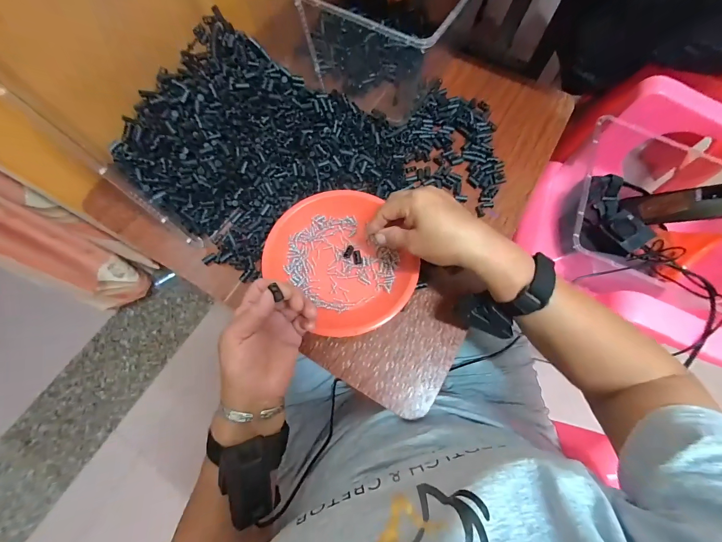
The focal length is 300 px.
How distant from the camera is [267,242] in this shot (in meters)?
0.399

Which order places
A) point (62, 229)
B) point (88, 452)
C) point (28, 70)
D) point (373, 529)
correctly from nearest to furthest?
point (373, 529) < point (28, 70) < point (62, 229) < point (88, 452)

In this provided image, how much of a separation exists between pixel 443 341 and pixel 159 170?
1.459 feet

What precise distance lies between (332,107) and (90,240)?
61.9 cm

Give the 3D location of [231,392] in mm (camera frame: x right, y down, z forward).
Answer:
(-117, 110, 275)

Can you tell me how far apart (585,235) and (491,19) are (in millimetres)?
470

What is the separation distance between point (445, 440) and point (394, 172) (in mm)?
348

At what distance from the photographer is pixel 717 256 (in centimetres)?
55.0

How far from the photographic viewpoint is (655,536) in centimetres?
16.7

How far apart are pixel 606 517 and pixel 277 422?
9.92 inches

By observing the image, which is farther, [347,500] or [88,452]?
[88,452]

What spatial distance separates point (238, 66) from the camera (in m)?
0.431

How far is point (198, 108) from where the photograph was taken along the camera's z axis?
1.343 feet

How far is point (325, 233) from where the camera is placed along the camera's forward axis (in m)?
0.425

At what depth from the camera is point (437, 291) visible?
395mm

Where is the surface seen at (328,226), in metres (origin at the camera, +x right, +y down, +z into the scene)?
(-0.045, -0.063, 0.428)

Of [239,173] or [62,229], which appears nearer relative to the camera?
[239,173]

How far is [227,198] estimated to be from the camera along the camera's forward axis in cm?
42.0

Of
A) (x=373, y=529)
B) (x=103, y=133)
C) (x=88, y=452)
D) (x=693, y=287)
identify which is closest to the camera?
(x=373, y=529)

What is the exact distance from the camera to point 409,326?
38.9 centimetres

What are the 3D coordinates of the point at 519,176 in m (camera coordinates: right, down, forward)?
(0.236, -0.140, 0.455)

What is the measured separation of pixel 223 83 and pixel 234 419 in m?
0.429

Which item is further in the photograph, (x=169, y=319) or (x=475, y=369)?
(x=169, y=319)
